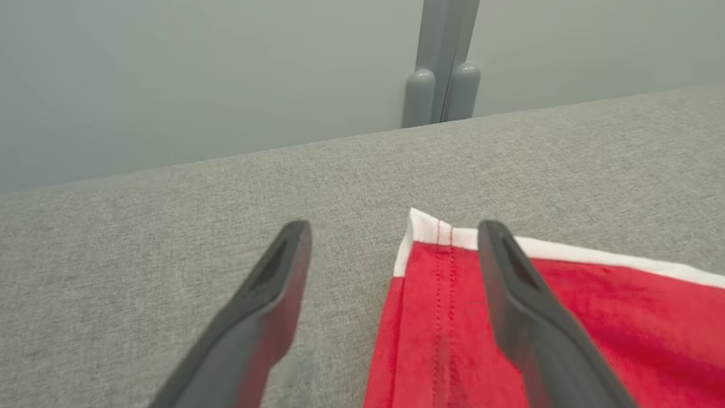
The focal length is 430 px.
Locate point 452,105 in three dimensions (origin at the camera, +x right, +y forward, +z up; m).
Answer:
(0.126, 0.592, 0.137)

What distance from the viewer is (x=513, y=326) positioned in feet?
0.257

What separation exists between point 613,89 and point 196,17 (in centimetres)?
60.8

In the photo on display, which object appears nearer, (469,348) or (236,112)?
(469,348)

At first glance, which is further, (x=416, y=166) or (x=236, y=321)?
(x=416, y=166)

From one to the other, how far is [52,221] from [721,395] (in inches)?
10.86

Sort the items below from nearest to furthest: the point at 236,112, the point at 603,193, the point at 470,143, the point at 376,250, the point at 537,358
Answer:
the point at 537,358 → the point at 376,250 → the point at 603,193 → the point at 470,143 → the point at 236,112

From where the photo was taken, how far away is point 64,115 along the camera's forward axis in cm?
45.6

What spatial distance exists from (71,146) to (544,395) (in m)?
0.556

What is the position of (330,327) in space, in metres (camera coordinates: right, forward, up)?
(-0.012, 0.161, -0.047)

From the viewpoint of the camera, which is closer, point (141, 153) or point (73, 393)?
point (73, 393)

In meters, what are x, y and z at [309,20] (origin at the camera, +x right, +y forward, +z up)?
(-0.056, 0.460, 0.196)

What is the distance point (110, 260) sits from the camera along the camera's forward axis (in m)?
0.185

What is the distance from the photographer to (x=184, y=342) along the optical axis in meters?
0.156

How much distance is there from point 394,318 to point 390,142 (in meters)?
0.129

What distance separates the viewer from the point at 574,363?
2.56 inches

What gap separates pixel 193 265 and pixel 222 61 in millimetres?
344

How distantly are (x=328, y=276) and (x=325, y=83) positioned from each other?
385 millimetres

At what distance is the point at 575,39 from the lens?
22.75 inches

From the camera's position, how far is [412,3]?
0.480m

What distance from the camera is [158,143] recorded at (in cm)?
51.2

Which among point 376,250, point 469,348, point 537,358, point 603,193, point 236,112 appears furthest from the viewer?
point 236,112

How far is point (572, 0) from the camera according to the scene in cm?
53.4
